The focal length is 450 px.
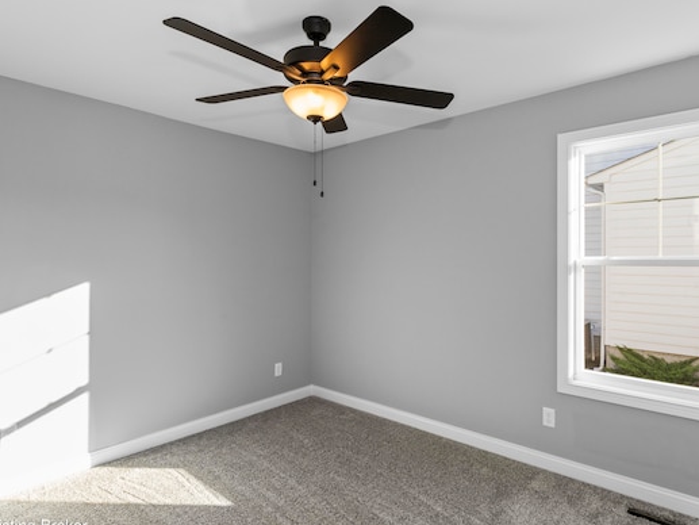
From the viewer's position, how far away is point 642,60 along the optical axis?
2.43 m

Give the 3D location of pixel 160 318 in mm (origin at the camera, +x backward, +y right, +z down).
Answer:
(-3474, -1441, 429)

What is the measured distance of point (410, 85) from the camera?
9.21 feet

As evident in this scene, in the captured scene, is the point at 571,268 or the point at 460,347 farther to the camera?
the point at 460,347

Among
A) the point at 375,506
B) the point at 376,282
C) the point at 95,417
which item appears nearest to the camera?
the point at 375,506

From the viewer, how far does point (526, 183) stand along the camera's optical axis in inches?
120

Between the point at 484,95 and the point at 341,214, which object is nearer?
the point at 484,95

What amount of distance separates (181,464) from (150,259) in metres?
1.49

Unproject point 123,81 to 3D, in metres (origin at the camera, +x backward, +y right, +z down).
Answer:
(-2.84, -1.40, -1.12)

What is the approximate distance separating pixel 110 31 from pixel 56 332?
1887 millimetres

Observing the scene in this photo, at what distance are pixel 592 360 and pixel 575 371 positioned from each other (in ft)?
0.48

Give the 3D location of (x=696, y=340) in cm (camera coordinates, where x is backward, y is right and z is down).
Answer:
(-254, 204, 46)

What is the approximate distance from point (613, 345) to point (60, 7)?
3.55 metres

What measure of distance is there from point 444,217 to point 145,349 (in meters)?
2.49

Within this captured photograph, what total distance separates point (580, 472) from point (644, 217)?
1.66 metres

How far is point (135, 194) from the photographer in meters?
3.34

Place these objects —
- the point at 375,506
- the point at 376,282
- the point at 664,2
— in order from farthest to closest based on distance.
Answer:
the point at 376,282
the point at 375,506
the point at 664,2

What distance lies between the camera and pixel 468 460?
310 cm

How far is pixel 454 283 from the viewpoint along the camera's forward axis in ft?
11.3

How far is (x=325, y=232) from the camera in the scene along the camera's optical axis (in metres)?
4.49

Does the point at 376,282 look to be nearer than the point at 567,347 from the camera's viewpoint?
No

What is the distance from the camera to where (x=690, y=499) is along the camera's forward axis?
94.0 inches

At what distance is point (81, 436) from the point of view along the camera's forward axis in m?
3.09
